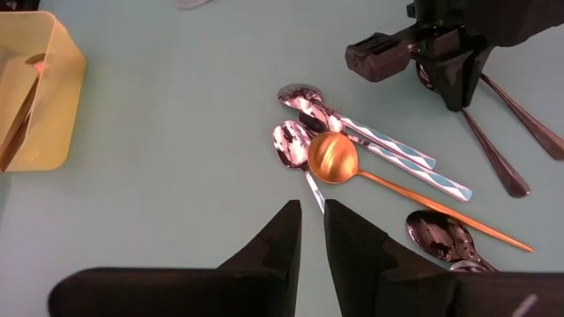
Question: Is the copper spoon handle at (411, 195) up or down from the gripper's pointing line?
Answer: down

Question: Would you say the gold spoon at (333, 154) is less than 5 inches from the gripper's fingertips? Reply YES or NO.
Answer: NO

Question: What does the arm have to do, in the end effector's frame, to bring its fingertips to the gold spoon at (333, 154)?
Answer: right: 1.4 inches / down: 1.1 inches / forward: 6.0 inches

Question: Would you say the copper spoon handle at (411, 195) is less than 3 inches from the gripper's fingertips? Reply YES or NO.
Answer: NO

